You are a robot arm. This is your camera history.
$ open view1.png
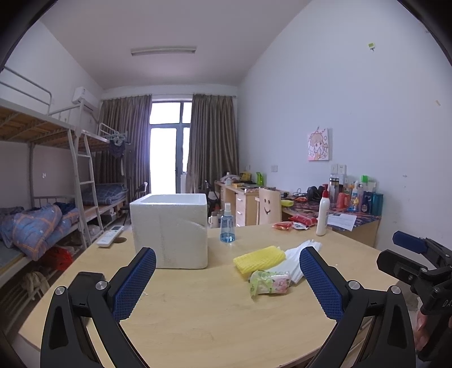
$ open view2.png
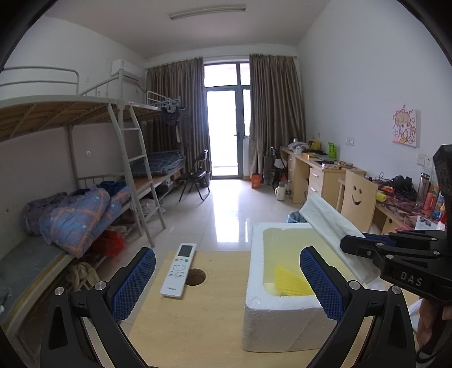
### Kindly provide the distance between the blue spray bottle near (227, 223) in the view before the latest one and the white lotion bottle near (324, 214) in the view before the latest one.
About 36.1 centimetres.

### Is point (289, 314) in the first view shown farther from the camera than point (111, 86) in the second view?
No.

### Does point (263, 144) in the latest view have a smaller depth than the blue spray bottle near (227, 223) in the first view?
No.

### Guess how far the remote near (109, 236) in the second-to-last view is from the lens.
About 48.1 centimetres.

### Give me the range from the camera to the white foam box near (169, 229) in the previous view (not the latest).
About 36.2 centimetres.

